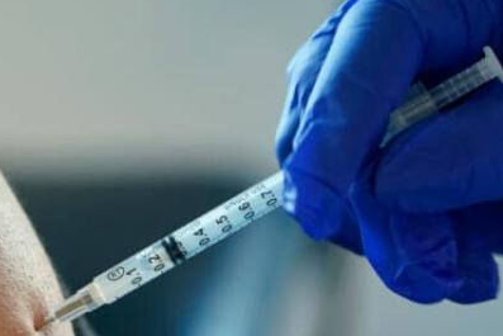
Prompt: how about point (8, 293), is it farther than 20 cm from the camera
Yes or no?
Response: Yes

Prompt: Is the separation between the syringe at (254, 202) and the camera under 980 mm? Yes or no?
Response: Yes

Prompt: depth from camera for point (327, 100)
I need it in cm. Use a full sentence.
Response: Point (327, 100) is at a depth of 40.0 cm.

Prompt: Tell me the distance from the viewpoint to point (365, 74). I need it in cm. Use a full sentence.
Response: Point (365, 74) is at a depth of 40.1 cm.

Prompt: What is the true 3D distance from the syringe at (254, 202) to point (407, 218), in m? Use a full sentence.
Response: A string stretched from the syringe at (254, 202) to point (407, 218) would measure 0.036 m.

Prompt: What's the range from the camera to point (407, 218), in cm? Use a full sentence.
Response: In this image, the depth of point (407, 218) is roughly 42.0 cm.

